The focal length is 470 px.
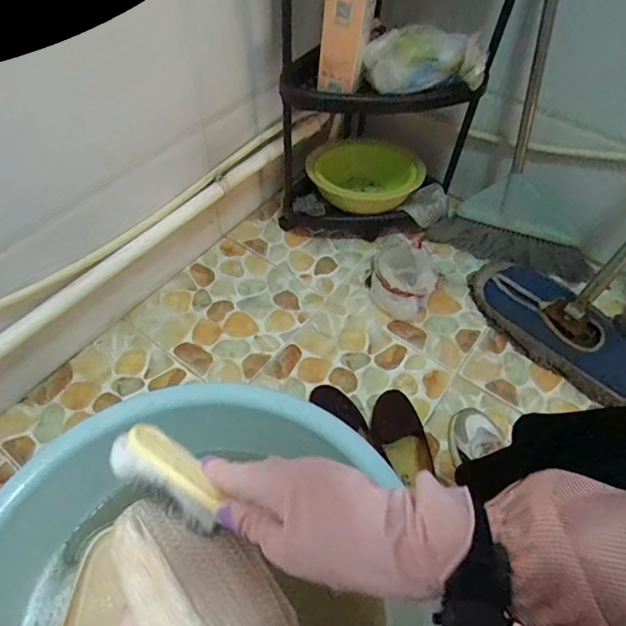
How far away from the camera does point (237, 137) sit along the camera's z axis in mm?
904

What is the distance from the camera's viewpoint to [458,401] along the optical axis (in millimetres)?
858

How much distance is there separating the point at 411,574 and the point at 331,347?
65.2cm

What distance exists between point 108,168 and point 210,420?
1.667ft

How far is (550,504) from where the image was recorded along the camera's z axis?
27.1 centimetres

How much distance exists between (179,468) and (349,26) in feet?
2.17

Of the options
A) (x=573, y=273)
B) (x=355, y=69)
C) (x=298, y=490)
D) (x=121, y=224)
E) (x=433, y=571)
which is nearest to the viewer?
(x=433, y=571)

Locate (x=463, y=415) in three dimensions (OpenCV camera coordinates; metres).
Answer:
(0.259, 0.176, 0.812)

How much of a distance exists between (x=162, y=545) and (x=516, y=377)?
2.421 ft

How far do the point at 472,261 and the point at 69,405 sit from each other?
84.7 centimetres

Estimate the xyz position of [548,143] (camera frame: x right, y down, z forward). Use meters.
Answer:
(0.442, -0.317, 0.886)

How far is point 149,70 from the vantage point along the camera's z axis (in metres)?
0.77

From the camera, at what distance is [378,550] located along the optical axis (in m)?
0.29

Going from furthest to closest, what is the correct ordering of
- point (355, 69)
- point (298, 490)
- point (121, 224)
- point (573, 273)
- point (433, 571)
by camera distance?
point (573, 273), point (121, 224), point (355, 69), point (298, 490), point (433, 571)

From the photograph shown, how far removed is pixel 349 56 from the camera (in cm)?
73.8

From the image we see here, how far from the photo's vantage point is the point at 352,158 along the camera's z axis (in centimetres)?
104.8

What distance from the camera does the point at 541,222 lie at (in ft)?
3.19

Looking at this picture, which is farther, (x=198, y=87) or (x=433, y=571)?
(x=198, y=87)

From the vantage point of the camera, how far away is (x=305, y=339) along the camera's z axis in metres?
0.93

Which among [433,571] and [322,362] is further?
[322,362]

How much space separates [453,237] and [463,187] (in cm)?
12.6

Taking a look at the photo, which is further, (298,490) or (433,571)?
(298,490)

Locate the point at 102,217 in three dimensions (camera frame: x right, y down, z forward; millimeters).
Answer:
(-381, -173, 853)
